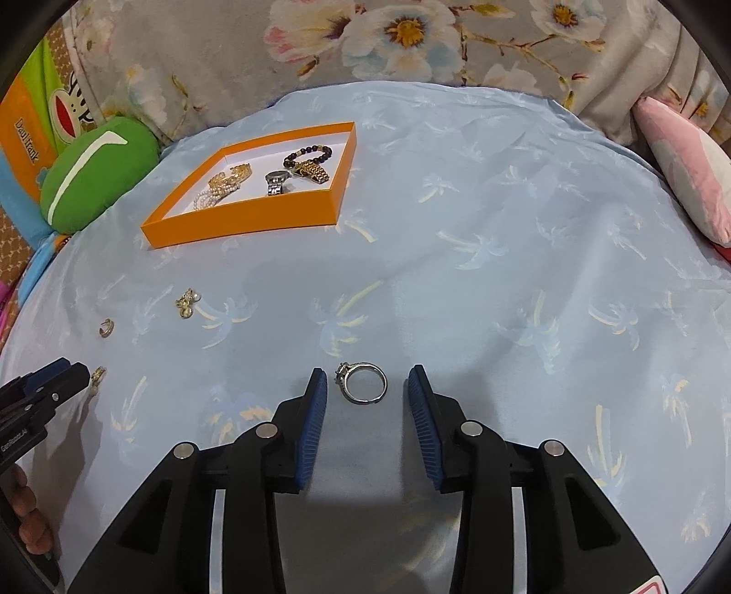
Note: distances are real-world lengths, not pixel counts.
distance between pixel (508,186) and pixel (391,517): 27.6 cm
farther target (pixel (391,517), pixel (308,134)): Pixel (308,134)
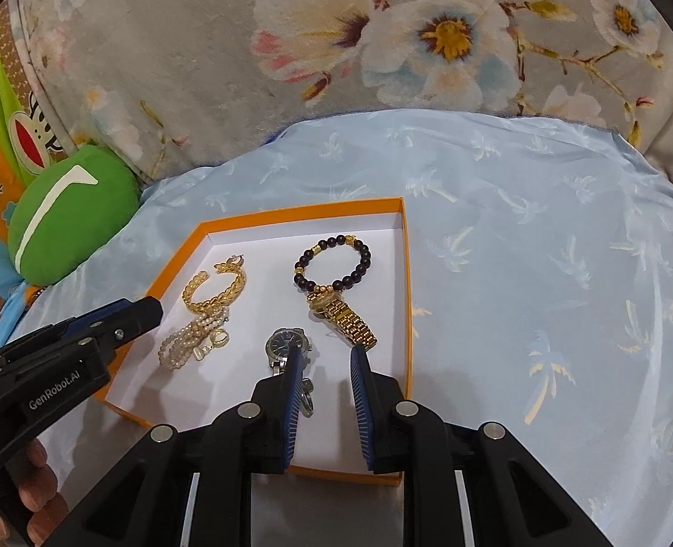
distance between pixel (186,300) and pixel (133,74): 42.1 cm
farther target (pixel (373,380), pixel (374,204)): Pixel (374,204)
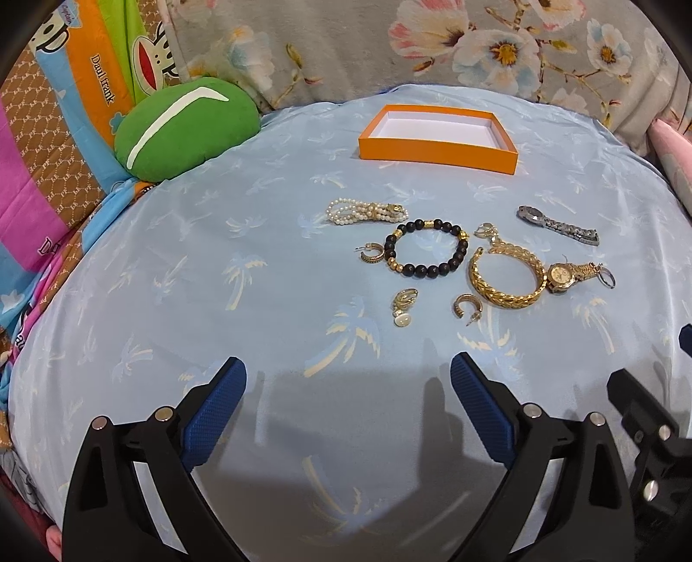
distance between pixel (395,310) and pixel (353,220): 10.1 cm
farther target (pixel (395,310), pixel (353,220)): Pixel (353,220)
